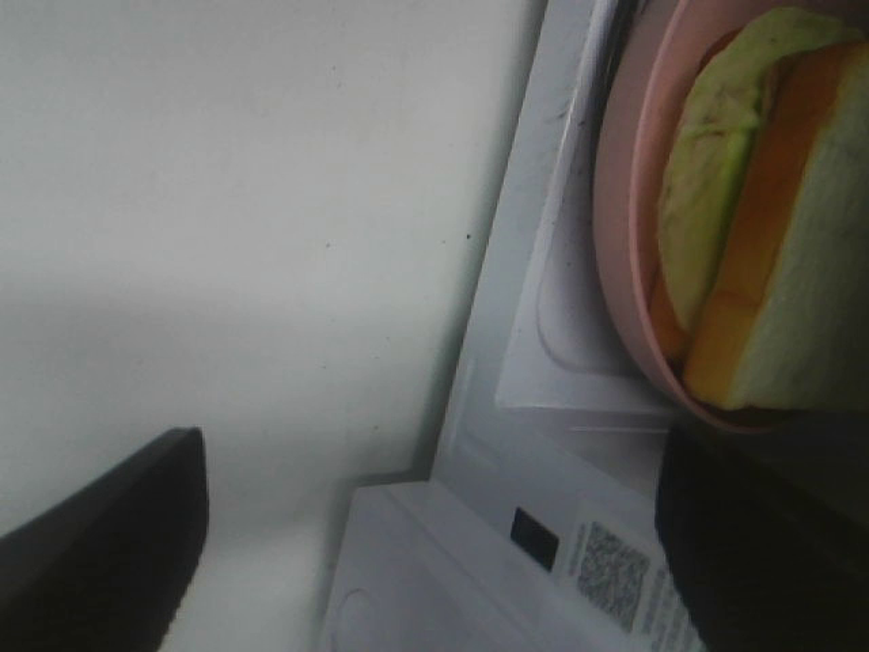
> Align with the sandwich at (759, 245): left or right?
right
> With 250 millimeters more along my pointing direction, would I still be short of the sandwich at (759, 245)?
No.
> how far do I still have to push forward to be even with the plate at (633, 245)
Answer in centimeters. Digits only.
10.6
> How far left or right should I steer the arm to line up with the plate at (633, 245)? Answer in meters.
right 0.065
